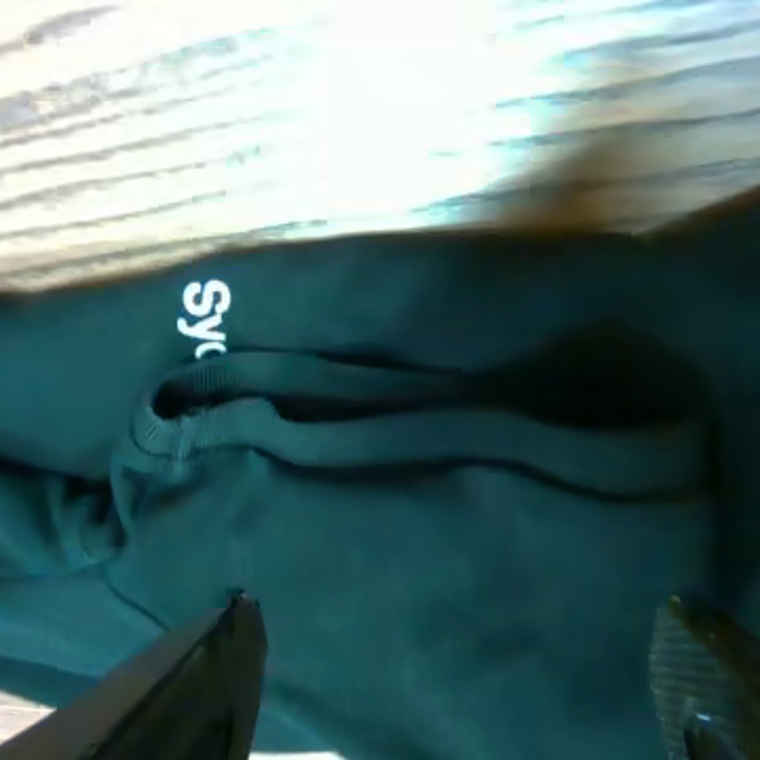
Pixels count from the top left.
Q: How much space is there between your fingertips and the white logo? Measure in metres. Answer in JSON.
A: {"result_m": 0.122}
